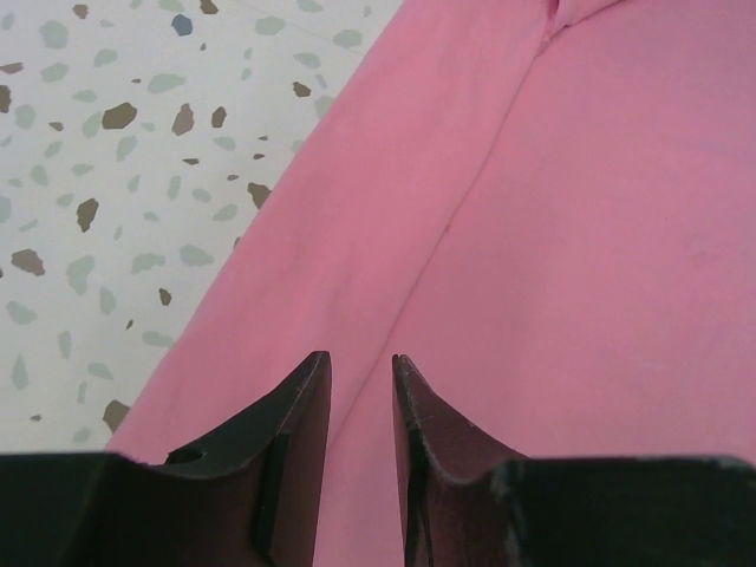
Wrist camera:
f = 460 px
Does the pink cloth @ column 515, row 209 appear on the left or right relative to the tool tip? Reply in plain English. The answer is right.
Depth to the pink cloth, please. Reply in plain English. That's 270 millimeters.
